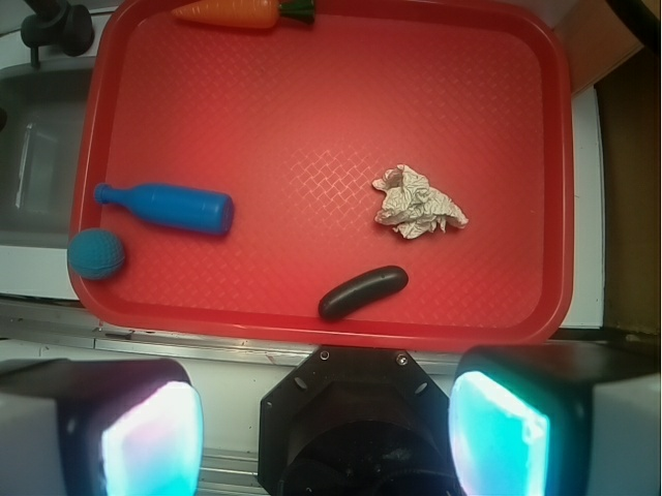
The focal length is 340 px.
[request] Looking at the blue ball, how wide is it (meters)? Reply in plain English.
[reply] Edge to edge, the blue ball spans 0.041 metres.
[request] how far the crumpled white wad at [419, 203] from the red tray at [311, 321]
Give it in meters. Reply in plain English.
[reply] The real-world distance between the crumpled white wad and the red tray is approximately 0.127 metres.
